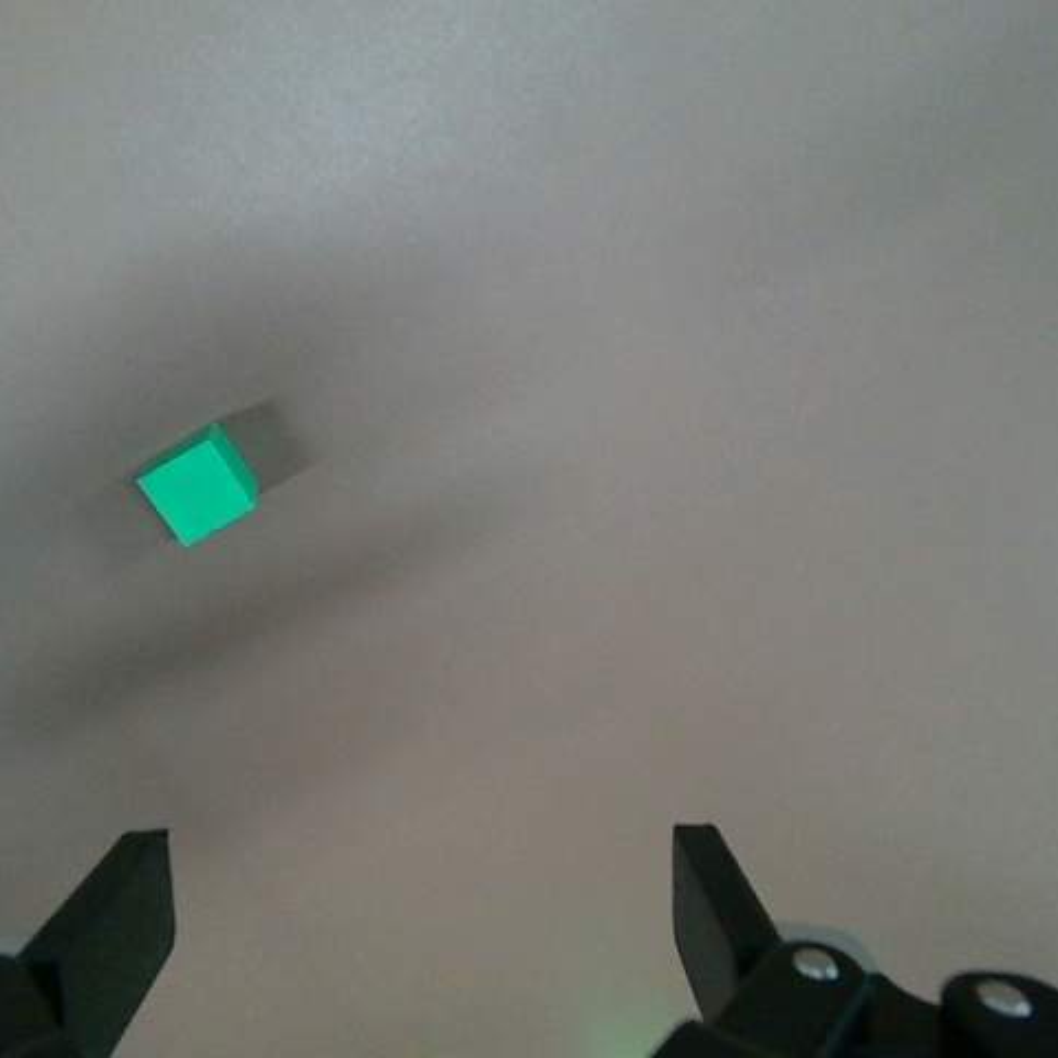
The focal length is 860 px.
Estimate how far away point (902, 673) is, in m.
0.508
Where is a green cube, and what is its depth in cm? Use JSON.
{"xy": [201, 486], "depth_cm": 35.4}
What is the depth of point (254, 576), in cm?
40.8
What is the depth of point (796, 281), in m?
0.406
